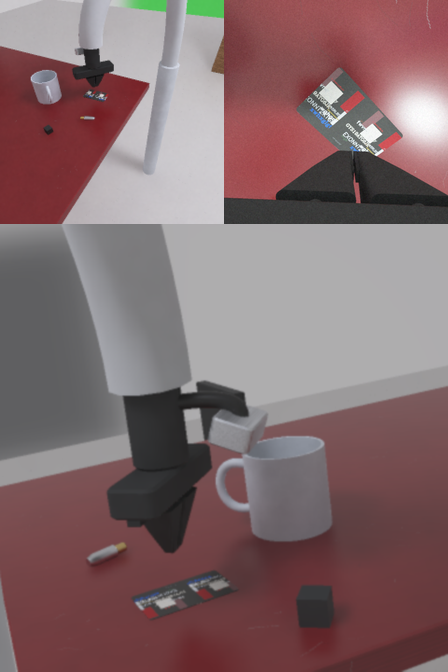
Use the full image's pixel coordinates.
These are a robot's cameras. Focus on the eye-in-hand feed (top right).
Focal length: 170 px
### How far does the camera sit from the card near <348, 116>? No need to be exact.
147 mm

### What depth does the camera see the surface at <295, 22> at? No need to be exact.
122 mm

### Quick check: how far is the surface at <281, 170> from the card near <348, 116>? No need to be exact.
92 mm

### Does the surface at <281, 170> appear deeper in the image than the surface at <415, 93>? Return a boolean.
true

